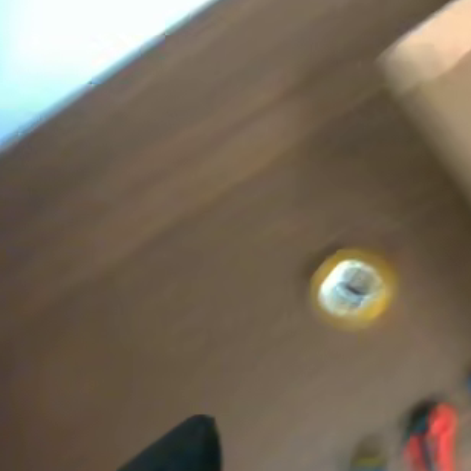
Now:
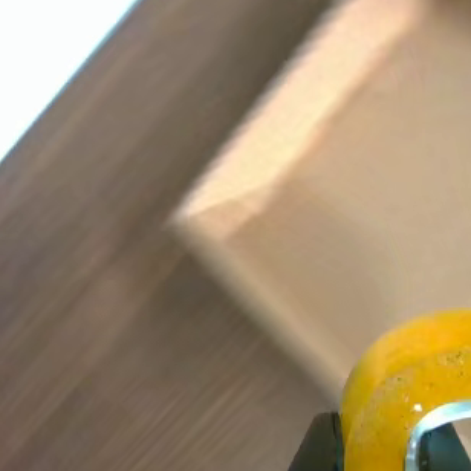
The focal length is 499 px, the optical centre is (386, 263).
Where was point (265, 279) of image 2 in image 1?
[438, 121]
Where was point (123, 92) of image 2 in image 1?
out of view
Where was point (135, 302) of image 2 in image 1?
[300, 132]
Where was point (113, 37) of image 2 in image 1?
out of view
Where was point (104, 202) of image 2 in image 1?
[300, 45]
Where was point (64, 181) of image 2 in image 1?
[273, 19]
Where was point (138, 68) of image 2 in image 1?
out of view
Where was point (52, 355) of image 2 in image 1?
[220, 156]
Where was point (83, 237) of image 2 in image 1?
[274, 69]
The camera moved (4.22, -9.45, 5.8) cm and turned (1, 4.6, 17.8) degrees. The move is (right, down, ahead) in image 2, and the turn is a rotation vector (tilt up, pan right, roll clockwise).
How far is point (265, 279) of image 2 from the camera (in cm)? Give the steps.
Same point in image 1: (438, 121)
Lens distortion: small
Corrected for the turn = (438, 121) rotated by (-1, -4.6, -17.8) degrees = (354, 128)
Shift in y = 128 - 279 = -151 px
Pixels from centre = 128 - 263 = -135 px
Depth = (focal length * move down - pixels from centre * move ahead) / shift = (499 * (-9.45) - (-135) * 5.8) / (-151) = (-4715.55 - (-783)) / (-151) = -3932.55 / (-151) = 26.0 cm
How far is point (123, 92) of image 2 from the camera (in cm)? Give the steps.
Same point in image 1: out of view, so can't triangulate
Depth by eye: about 34.1 cm
